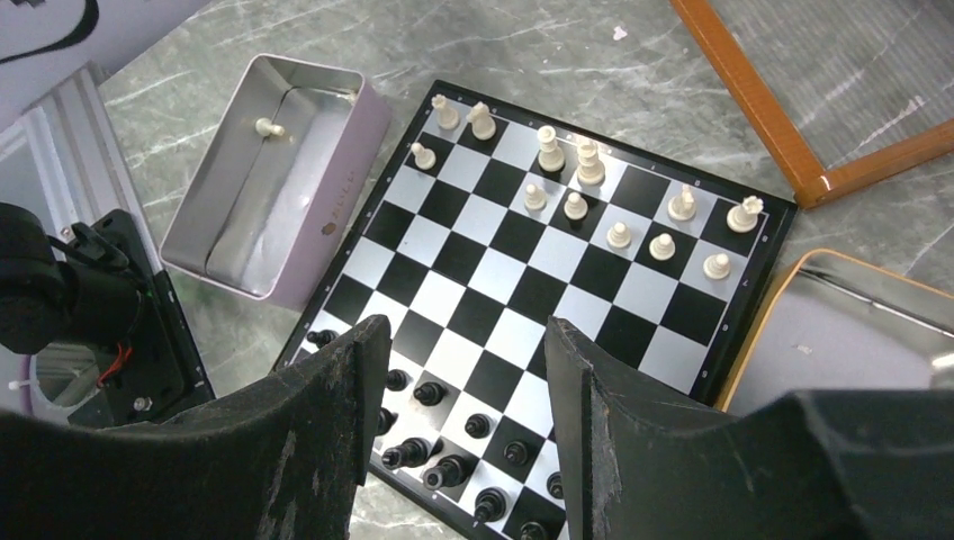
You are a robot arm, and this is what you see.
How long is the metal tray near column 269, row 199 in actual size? 8.1 inches
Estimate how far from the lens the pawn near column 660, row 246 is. 12.2 inches
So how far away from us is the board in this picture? 13.8 inches
